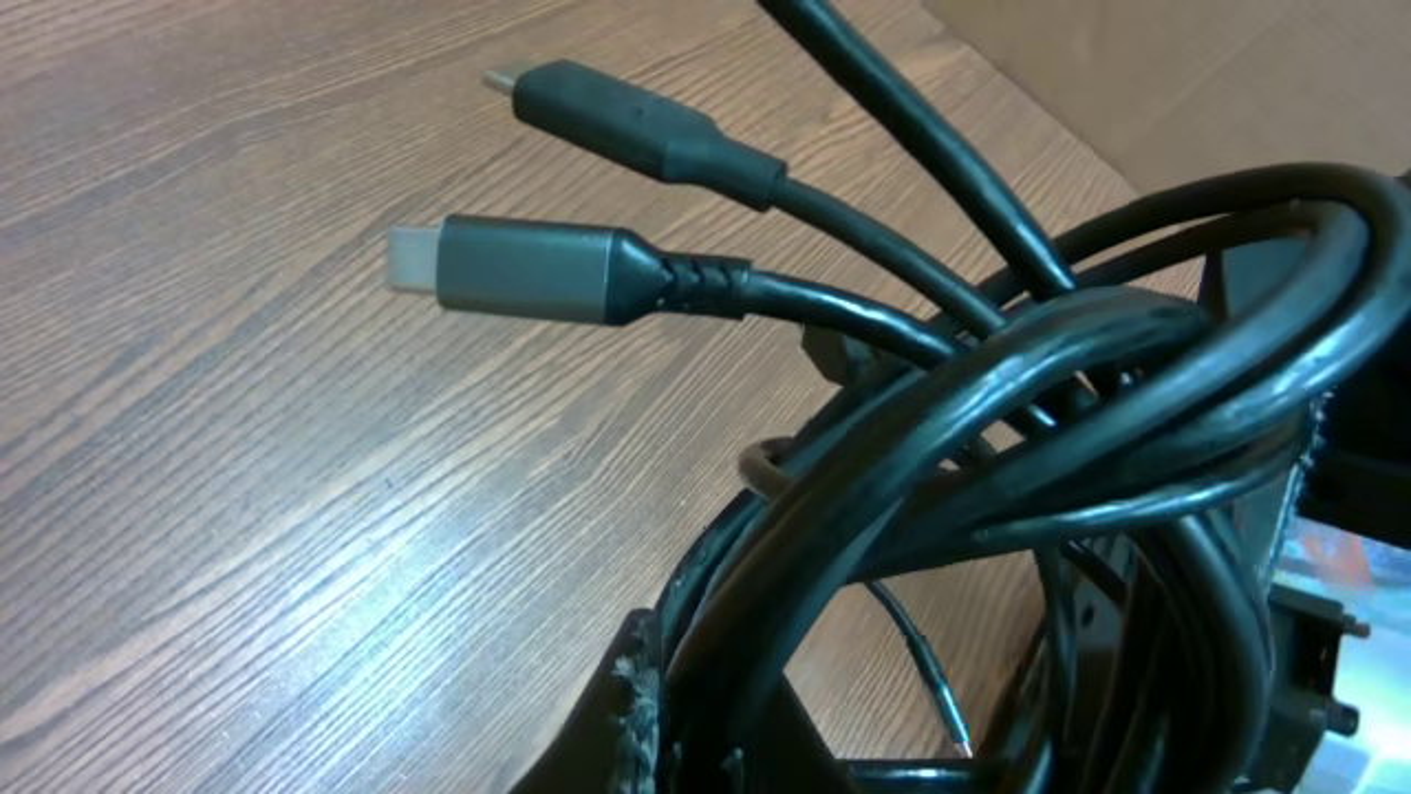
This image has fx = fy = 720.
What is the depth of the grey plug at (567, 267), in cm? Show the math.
Physical size: about 1.3 cm
Endpoints: (563, 321), (571, 224)
Size in pixels = sqrt((571 - 563)^2 + (321 - 224)^2) = 97 px
Depth = focal length * physical size / size in pixels = 720 * 1.3 / 97 = 9.6 cm
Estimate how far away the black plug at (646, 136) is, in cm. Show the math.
Physical size: about 1.1 cm
Endpoints: (633, 171), (662, 97)
Size in pixels = sqrt((662 - 633)^2 + (171 - 97)^2) = 79 px
Depth = focal length * physical size / size in pixels = 720 * 1.1 / 79 = 10.0 cm
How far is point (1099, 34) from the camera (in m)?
0.680
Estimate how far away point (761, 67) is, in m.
0.631
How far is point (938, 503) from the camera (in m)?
0.082
